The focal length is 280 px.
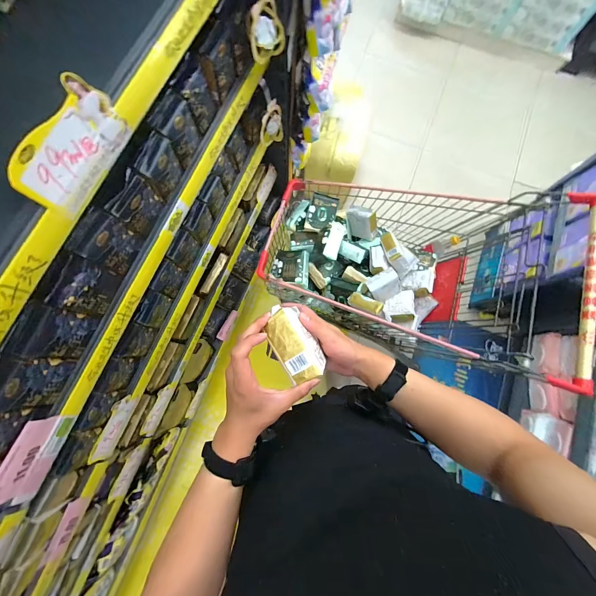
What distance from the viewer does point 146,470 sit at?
101.1 centimetres

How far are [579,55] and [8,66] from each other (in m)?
2.517

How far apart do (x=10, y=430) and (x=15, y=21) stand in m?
0.667

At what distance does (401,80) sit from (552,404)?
210.3cm

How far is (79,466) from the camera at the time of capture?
26.38 inches

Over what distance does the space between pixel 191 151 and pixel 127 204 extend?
0.203 m

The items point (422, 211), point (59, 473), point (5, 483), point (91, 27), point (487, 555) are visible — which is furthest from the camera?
point (422, 211)

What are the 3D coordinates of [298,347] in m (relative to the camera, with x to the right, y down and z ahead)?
(0.001, 0.066, 0.377)

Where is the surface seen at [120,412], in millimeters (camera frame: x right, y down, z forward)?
(-473, 304, 749)

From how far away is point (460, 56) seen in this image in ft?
5.582

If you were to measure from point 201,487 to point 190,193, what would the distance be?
60.1 centimetres

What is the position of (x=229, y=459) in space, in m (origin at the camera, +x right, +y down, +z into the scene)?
(-0.089, 0.209, 0.363)

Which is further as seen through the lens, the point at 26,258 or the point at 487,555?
the point at 26,258

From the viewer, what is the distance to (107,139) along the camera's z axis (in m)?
0.416

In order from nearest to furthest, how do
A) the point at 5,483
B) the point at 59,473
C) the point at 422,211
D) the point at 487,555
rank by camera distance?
the point at 487,555 < the point at 5,483 < the point at 59,473 < the point at 422,211

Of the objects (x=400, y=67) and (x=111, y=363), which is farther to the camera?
(x=400, y=67)

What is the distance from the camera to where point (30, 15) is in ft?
1.535

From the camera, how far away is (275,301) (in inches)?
58.92

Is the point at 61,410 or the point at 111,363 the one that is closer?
the point at 61,410

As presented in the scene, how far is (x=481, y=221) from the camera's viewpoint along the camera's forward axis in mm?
872

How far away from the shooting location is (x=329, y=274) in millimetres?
899

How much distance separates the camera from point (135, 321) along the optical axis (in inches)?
27.48

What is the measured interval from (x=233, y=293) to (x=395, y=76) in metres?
1.905
